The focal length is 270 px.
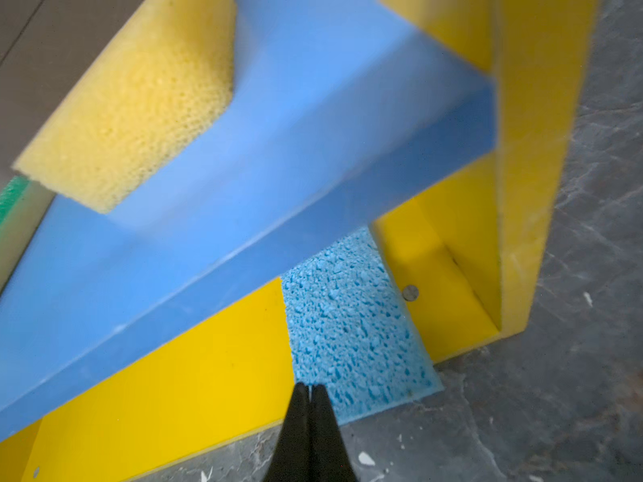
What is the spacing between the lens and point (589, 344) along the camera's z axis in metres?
0.125

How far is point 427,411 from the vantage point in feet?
0.470

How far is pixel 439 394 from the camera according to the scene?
144mm

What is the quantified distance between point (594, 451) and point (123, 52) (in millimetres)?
207

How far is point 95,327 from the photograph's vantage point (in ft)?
0.238

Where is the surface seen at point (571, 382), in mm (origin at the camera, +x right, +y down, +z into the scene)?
(111, 59, 122)

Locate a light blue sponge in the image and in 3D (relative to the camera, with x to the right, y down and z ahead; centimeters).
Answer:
[348,325], at (1.5, 4.6, 15.8)

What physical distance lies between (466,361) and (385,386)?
4.7cm

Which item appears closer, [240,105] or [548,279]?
[240,105]

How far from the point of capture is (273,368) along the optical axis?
18.8cm

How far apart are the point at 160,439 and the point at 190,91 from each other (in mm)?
248

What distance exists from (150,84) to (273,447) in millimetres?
195

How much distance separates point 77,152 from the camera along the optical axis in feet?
0.265

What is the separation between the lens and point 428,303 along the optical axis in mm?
156

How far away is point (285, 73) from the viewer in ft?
0.231

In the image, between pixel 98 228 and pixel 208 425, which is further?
pixel 208 425

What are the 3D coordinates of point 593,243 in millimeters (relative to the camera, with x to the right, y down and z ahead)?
(137, 1, 140)
